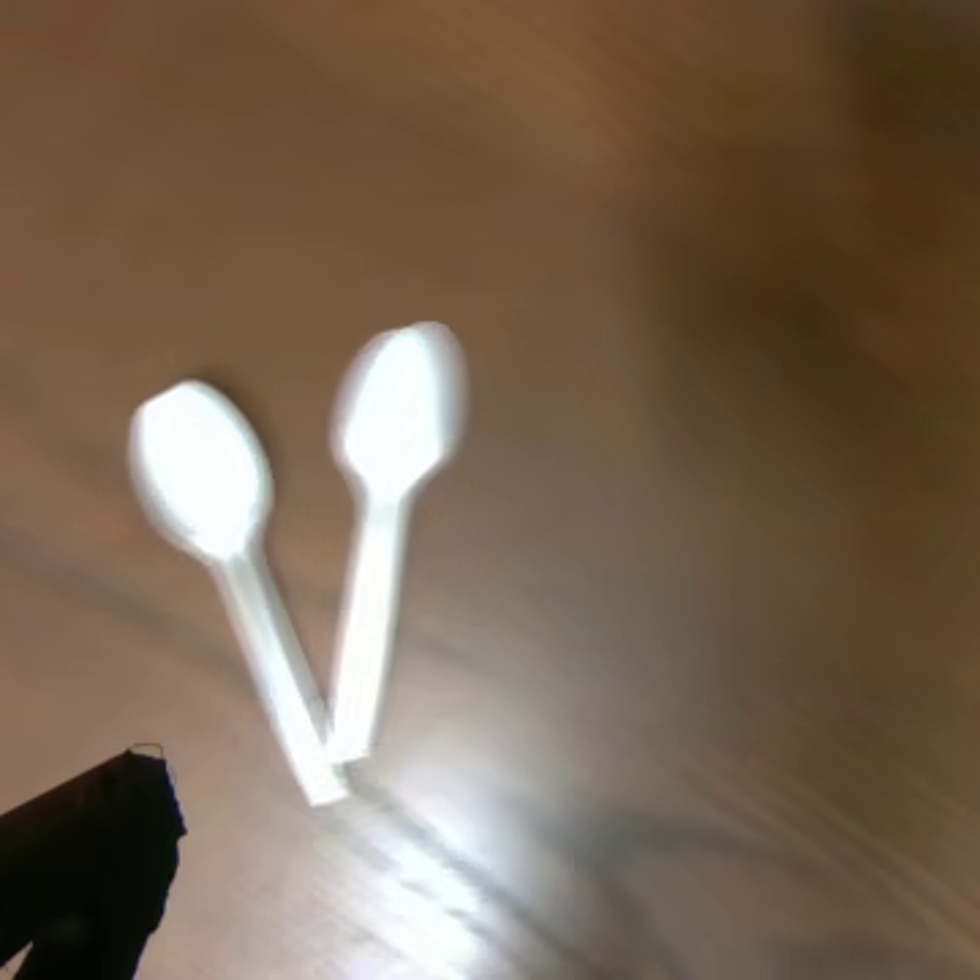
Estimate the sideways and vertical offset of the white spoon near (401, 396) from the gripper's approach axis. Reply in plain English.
In the end effector's frame, pointing the fingers straight at the white spoon near (401, 396) calls for a shift of 70 mm left and 47 mm down.
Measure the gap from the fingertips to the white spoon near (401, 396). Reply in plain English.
The gap between the jaw tips and the white spoon near (401, 396) is about 271 mm.
